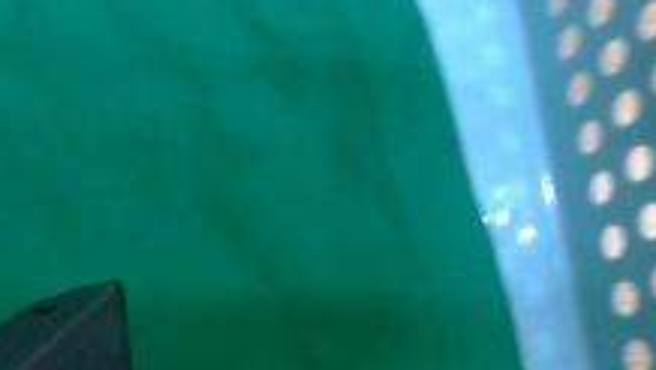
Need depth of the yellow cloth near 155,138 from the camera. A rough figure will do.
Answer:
not in this picture
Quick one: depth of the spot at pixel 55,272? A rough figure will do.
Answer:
about 13 cm
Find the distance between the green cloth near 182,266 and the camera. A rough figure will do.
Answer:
about 14 cm
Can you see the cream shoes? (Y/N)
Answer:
N
